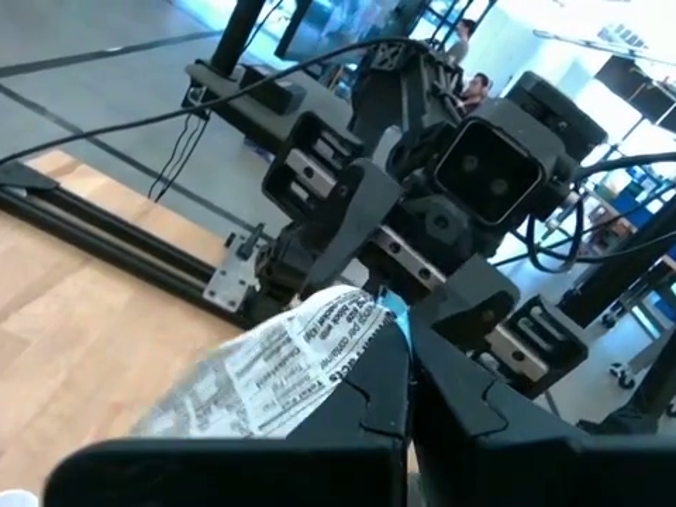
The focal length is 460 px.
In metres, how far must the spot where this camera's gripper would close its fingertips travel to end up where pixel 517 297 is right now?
0.113

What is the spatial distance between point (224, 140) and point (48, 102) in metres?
1.088

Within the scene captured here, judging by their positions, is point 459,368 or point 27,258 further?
point 27,258

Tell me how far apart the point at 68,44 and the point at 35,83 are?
0.777 meters

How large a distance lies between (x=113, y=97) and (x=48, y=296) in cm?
276.4

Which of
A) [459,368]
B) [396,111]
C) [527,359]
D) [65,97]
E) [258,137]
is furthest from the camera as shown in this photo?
[65,97]

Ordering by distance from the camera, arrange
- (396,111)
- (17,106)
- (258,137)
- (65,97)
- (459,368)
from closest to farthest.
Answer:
(459,368)
(396,111)
(258,137)
(17,106)
(65,97)

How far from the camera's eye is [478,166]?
0.734 feet

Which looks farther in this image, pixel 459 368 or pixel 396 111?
pixel 396 111

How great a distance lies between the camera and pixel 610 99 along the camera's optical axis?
15.065 ft

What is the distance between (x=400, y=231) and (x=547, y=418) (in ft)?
0.579

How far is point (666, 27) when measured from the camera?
4.228 m

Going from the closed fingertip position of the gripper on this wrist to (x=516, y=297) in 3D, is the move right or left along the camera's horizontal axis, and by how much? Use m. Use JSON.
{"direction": "right", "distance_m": 0.065}

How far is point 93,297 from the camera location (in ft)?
1.808

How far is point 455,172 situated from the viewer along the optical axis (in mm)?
229

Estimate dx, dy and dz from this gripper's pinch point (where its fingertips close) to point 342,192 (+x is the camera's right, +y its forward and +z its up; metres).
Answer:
(-0.012, 0.112, 0.050)

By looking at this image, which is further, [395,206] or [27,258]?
[27,258]

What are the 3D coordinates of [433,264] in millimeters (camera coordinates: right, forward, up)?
(48, 229, -5)

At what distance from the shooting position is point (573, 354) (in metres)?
0.216

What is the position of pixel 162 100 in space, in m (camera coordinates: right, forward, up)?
(-1.217, 3.228, 1.063)

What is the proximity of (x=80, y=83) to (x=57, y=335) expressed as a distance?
2.833 m

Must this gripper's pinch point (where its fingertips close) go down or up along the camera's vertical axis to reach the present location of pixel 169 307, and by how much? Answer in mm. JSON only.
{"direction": "down", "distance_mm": 51}

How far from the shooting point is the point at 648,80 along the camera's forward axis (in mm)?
4405

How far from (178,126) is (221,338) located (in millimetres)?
2788

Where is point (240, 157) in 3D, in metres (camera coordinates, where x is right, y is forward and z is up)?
(-0.675, 3.203, 0.668)

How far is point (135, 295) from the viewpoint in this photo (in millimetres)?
589

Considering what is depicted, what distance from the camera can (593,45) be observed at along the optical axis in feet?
14.926
